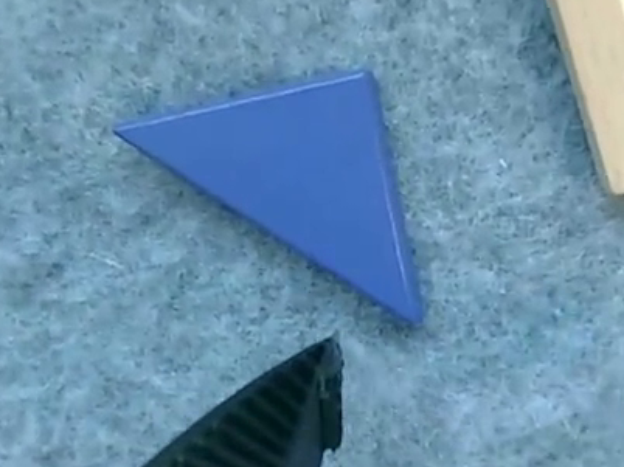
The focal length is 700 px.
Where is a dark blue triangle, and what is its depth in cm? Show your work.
Position in the image: (300, 182)
Edges: (266, 228), (367, 72)
Size in pixels = sqrt((367 - 266)**2 + (228 - 72)**2) = 186 px
Actual size ~ 3.2 cm
Distance = focal length * actual size / size in pixels = 700 * 3.2 / 186 = 12.0 cm
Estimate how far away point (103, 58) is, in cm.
12.6
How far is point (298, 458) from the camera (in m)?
0.10
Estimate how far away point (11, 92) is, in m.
0.13
